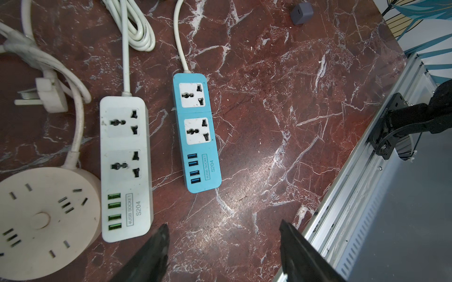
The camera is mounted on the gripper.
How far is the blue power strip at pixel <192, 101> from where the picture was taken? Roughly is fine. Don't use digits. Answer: Twenty-three centimetres.
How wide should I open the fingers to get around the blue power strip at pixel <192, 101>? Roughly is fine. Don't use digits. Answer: Five centimetres.
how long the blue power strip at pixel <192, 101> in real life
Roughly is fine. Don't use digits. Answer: Sixteen centimetres.
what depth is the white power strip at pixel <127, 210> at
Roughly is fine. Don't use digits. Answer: Eighteen centimetres.
